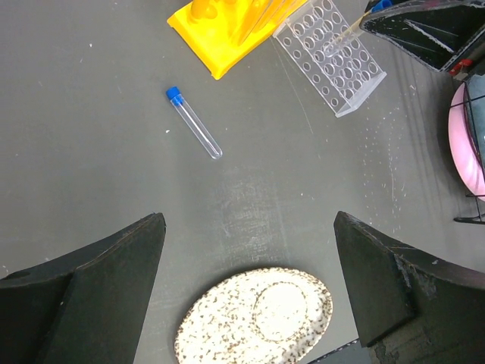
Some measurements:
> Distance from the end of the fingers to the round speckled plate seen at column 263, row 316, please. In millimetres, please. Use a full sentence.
The gap from the gripper tips to the round speckled plate seen at column 263, row 316 is around 210 mm.
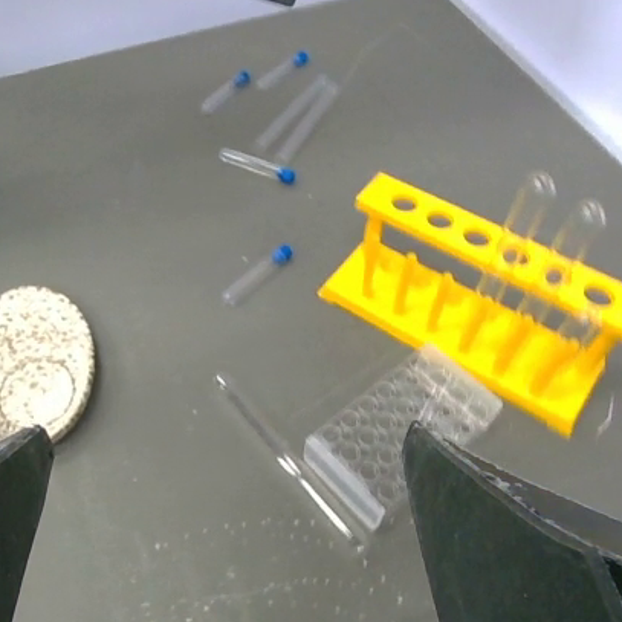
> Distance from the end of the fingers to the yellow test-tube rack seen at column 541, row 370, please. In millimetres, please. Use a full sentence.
The gap from the gripper tips to the yellow test-tube rack seen at column 541, row 370 is around 388 mm.
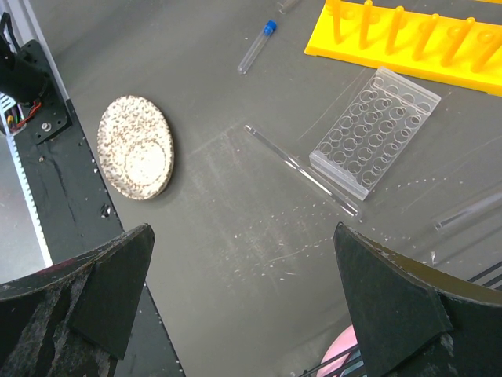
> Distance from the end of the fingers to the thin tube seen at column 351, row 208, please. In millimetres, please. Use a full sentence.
The gap from the gripper tips to the thin tube seen at column 351, row 208 is around 239 mm.
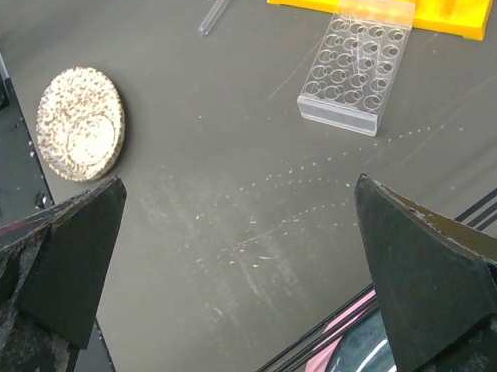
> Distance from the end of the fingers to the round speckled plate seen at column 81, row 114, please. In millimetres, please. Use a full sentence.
The gap from the gripper tips to the round speckled plate seen at column 81, row 114 is around 387 mm.
